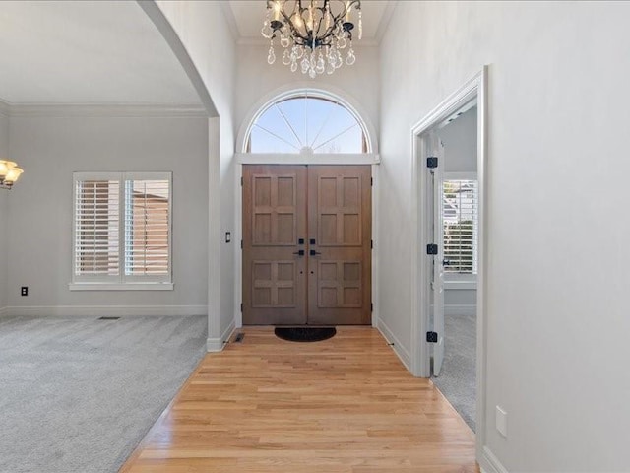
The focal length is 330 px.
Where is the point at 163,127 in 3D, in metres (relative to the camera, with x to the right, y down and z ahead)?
(-2.34, -1.69, 5.14)

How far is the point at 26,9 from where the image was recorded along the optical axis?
122 inches

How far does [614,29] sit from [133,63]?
4.52m

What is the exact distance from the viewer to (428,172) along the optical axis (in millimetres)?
3023

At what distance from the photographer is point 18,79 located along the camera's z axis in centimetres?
438

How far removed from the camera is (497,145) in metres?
1.79

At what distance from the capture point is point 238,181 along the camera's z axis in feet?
14.6

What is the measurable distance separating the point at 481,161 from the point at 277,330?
10.8ft

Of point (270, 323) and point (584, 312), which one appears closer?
point (584, 312)

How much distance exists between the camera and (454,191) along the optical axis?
5.16 meters

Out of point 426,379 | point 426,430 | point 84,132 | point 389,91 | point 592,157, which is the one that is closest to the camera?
point 592,157

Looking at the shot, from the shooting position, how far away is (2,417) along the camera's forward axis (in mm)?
2381

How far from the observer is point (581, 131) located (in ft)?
4.07

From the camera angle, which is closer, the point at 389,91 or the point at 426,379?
the point at 426,379

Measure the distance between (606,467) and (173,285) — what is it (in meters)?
5.12

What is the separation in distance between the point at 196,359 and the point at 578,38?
373 cm

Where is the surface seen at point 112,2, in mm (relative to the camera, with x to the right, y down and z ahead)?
(-1838, -2124, 3014)

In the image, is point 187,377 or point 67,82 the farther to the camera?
point 67,82

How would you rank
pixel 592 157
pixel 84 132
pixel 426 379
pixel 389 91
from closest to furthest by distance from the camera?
pixel 592 157
pixel 426 379
pixel 389 91
pixel 84 132

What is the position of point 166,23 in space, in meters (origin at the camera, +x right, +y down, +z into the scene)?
(-1.02, -1.47, 2.29)

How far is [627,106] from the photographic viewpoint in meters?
1.06

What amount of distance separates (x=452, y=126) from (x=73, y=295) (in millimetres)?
6399

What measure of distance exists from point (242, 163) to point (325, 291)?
6.83 feet
